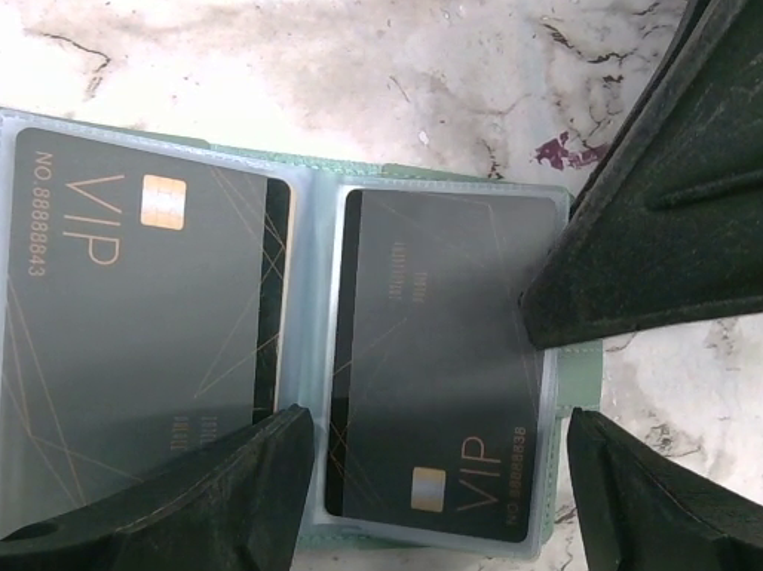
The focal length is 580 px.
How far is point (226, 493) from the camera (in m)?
0.097
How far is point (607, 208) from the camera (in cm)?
11.3
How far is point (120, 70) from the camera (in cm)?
14.0
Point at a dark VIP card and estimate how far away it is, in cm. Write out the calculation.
Position in the image: (438, 370)
Opposite edges: (422, 528), (454, 195)
Size in the image = sqrt((454 - 422)^2 + (528 - 195)^2) = 335 px
Real size ≈ 8.7 cm
Depth = focal length * real size / size in the image = 580 * 8.7 / 335 = 15.1 cm
